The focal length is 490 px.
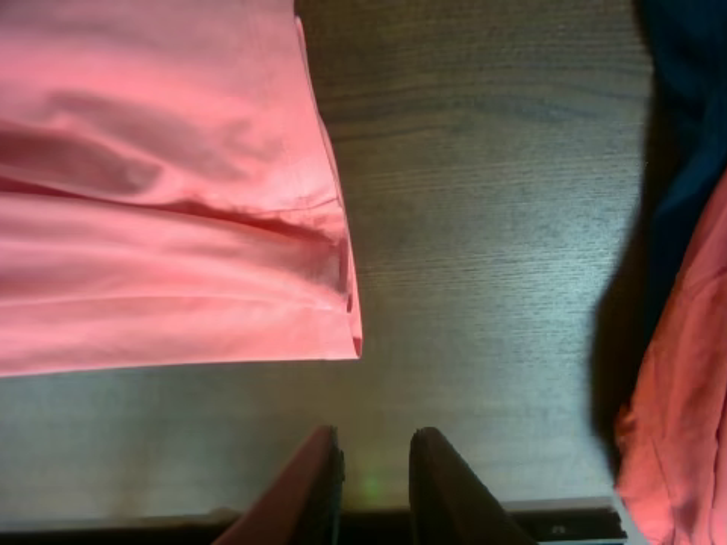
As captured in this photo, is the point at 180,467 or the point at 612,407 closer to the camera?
the point at 612,407

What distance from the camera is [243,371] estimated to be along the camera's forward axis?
0.318m

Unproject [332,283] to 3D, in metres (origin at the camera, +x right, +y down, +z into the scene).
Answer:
(-0.017, 0.006, 0.269)

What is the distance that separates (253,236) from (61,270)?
4.51 inches

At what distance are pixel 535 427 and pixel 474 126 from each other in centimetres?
21.5

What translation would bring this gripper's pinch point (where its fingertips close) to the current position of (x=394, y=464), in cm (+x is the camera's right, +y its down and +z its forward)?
(2.1, 10.6, 26.6)

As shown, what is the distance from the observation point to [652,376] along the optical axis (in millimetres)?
257

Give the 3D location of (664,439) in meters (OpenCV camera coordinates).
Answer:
(0.170, 0.094, 0.272)

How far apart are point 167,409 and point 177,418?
0.010m

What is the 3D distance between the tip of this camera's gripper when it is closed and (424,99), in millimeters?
172

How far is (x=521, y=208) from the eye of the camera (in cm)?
24.8

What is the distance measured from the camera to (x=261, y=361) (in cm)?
31.2

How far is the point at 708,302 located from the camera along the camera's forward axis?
0.233m

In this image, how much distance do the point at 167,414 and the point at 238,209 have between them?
0.173 meters

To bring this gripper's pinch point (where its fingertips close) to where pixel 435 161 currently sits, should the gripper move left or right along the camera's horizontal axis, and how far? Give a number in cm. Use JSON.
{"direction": "right", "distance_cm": 3.3}

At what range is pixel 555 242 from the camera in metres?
0.258

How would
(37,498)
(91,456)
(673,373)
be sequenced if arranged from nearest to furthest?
(673,373), (91,456), (37,498)

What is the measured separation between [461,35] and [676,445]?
0.249 metres

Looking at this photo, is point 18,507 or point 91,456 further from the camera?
point 18,507

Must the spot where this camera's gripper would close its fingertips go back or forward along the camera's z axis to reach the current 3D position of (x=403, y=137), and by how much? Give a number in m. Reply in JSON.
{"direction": "forward", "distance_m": 0.136}

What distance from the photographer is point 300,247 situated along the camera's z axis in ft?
0.860

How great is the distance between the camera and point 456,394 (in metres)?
0.320

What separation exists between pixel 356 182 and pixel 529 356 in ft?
0.502

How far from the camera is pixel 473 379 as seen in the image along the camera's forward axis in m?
0.312

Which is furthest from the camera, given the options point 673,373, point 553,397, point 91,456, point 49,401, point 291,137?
point 91,456

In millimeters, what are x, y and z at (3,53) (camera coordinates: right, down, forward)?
(-160, -98, 220)

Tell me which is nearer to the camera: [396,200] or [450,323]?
[396,200]
